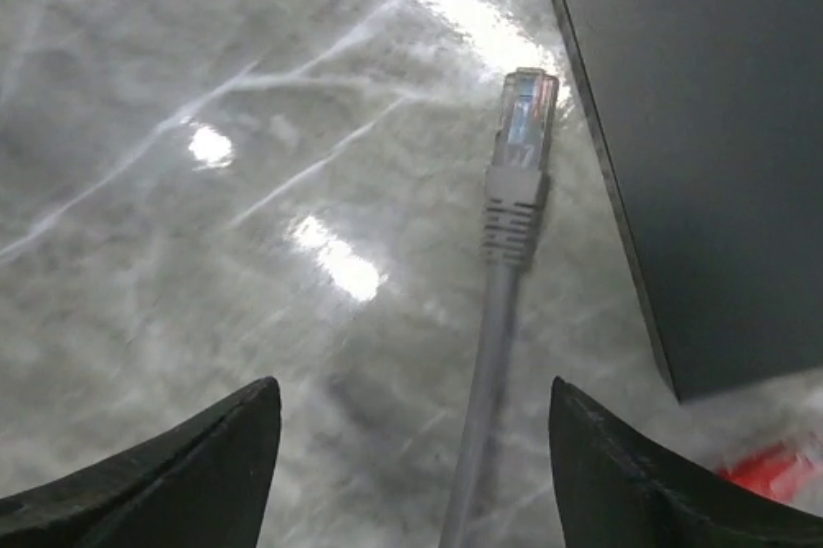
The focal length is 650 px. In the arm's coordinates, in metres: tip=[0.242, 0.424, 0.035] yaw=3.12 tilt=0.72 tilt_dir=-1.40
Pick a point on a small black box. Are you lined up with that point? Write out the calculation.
Small black box: pixel (766, 140)
Going straight down, the gripper lands at: (427, 374)
Offset right in the picture ≈ 0.072 m
Offset up in the picture ≈ 0.056 m
Picture right, in the arm's axes = (cos(yaw), sin(yaw)) = (cos(3.12), sin(3.12)) = (-1.000, 0.022)
Picture up, in the arm's axes = (-sin(yaw), cos(yaw)) = (-0.022, -1.000)
Move = offset right · picture right + offset up · picture up = 0.072 · (-1.000, 0.022) + 0.056 · (-0.022, -1.000) = (-0.073, -0.054) m
Goal = tip + move = (0.242, 0.424) + (-0.073, -0.054) = (0.169, 0.370) m
Length of the move = √((-0.073)² + (-0.054)²) = 0.091 m
Lined up (within 0.02 m)? 0.091 ≥ 0.02, so no
